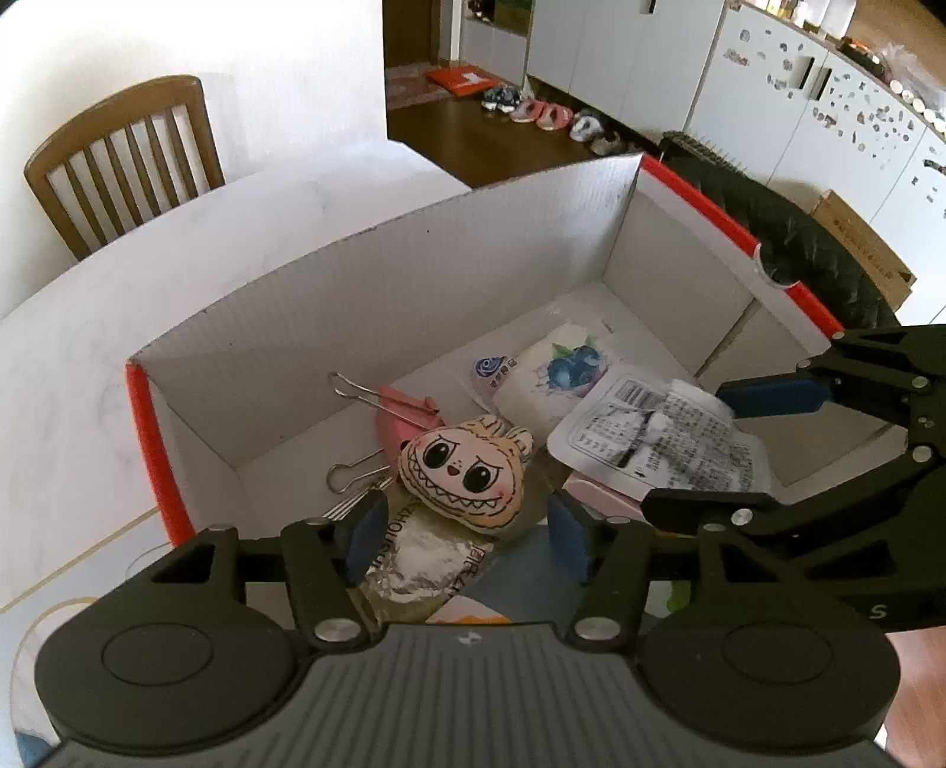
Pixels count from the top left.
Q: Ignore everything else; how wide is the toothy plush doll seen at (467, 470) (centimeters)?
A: Roughly 4.9 cm.
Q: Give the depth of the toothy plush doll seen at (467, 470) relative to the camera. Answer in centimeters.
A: Roughly 16.2 cm.
